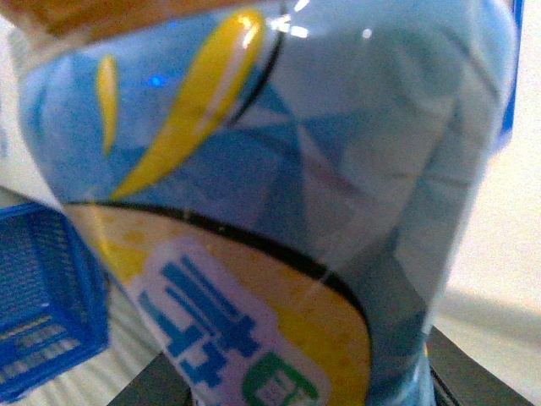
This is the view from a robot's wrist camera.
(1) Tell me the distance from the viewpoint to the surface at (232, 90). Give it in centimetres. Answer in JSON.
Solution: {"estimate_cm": 7.5}
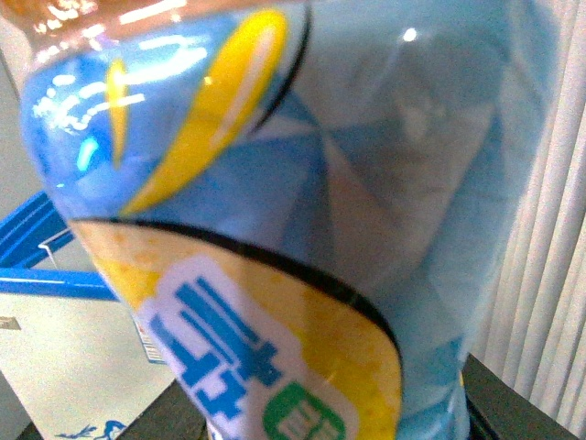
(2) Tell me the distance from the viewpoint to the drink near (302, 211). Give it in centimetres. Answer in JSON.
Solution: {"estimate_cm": 5.7}
